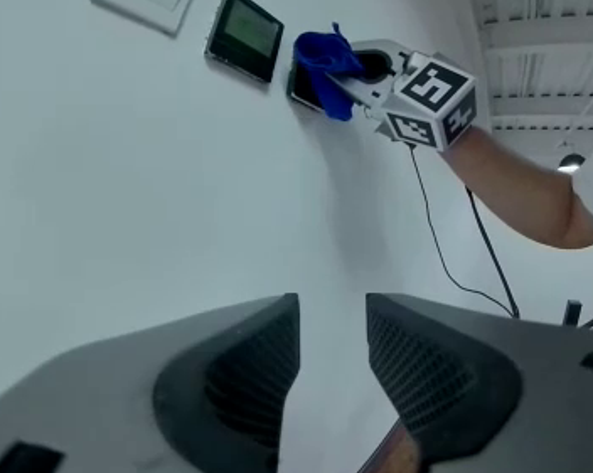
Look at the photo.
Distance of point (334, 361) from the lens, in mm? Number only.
478
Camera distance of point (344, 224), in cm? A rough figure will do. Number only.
44
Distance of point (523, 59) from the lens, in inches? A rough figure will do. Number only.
68
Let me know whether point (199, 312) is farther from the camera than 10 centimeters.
Yes
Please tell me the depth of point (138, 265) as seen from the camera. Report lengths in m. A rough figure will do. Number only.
0.22
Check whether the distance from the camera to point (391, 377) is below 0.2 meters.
Yes
